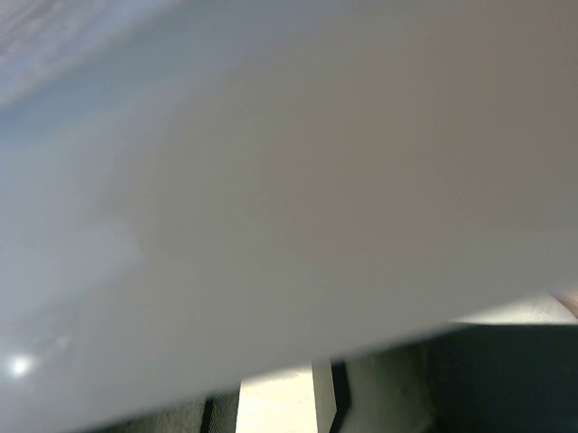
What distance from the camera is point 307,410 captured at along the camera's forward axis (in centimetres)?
21.1

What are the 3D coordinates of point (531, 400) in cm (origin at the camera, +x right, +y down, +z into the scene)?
(2.1, 1.6, 3.0)

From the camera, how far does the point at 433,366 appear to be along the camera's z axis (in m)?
0.036

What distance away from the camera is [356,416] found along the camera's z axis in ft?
0.215

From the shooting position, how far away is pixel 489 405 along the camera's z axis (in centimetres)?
3.0

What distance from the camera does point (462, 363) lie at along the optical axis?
1.29 inches

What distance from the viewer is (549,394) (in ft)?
0.099

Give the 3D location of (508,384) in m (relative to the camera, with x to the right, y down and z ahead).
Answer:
(0.019, 0.015, 0.031)

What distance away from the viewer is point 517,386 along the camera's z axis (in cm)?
3.1

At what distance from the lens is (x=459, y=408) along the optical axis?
3.1 centimetres

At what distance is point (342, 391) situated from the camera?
6.7 centimetres

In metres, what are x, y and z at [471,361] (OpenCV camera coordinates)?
(0.017, 0.013, 0.032)
